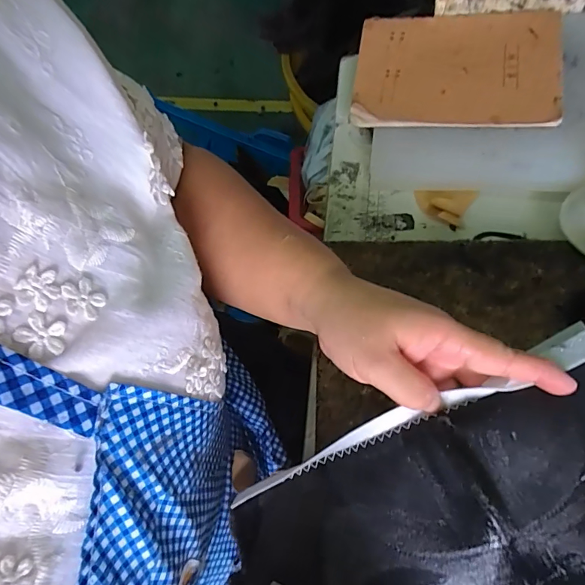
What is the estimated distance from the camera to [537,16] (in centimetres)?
46.5

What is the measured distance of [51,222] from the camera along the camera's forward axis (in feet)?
0.62

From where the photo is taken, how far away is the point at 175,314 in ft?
0.74

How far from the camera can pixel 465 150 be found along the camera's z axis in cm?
43.1

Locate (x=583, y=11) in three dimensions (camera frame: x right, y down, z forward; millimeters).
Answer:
(310, -291, 469)

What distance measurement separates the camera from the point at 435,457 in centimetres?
22.6

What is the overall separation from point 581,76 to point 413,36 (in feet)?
0.58

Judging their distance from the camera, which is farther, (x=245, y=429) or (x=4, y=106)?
(x=245, y=429)

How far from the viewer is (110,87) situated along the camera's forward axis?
22.0 centimetres

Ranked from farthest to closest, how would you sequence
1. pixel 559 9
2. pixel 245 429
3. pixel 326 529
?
pixel 559 9 > pixel 245 429 > pixel 326 529

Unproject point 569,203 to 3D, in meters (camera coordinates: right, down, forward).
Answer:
(0.269, -0.082, 0.406)

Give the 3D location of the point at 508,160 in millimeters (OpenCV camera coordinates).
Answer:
(209, -122, 412)

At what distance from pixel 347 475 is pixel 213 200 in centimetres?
21.0

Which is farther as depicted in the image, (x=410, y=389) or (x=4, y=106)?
(x=410, y=389)

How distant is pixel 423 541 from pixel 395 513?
0.067 ft

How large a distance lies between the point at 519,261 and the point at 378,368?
0.23m

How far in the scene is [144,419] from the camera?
0.681ft

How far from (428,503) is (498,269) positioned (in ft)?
0.77

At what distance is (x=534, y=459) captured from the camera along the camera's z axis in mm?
213

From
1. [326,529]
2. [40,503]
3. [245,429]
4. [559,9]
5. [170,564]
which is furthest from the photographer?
[559,9]

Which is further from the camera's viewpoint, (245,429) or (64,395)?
(245,429)

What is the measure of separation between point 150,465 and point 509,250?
34.5 cm

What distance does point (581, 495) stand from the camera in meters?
0.21
